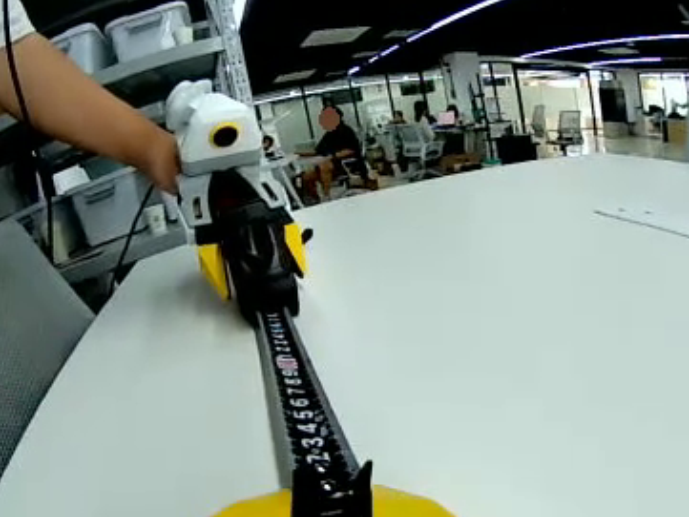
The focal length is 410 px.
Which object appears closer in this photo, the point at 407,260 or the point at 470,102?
the point at 407,260

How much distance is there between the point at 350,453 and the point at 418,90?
248.87 inches

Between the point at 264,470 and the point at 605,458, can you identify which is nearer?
the point at 605,458

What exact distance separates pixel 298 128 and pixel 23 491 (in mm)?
6026

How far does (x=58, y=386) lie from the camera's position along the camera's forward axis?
247 mm

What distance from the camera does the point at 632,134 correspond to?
4.736m

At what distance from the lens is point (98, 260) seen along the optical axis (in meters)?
1.095

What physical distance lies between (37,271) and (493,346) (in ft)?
1.442

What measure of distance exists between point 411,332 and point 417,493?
11.8 cm

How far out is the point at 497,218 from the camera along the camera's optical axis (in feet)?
1.460

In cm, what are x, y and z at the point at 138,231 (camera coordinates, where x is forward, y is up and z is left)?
(127.7, 10.7, 71.3)

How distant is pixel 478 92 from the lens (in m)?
5.434

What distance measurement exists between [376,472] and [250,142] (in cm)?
29.3

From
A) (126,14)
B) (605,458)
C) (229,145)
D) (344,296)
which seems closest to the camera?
(605,458)

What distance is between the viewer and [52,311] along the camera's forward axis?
1.117 ft

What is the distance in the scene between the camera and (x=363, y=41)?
5448 millimetres

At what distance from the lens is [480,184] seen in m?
0.666

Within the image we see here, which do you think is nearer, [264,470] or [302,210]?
[264,470]

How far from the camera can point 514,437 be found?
0.137 metres

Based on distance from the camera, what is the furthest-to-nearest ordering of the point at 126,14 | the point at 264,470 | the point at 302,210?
the point at 126,14
the point at 302,210
the point at 264,470

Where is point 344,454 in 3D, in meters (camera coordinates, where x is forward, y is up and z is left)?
(0.128, -0.068, 0.000)

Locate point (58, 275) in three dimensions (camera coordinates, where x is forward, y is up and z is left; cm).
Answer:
(38.6, -1.1, 33.3)

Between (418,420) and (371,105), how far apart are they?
6117mm
